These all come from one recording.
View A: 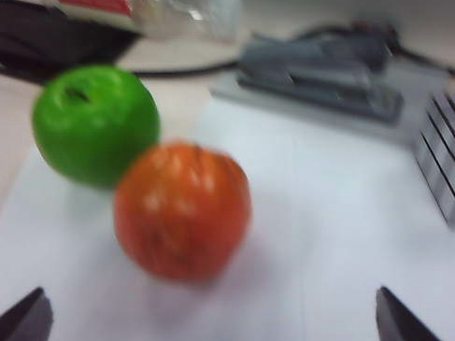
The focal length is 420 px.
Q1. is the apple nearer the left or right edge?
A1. left

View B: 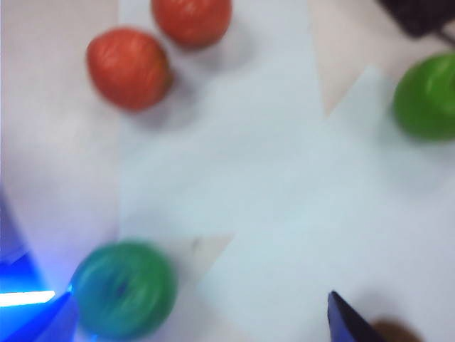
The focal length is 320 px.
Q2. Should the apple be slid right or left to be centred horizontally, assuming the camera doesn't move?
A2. left

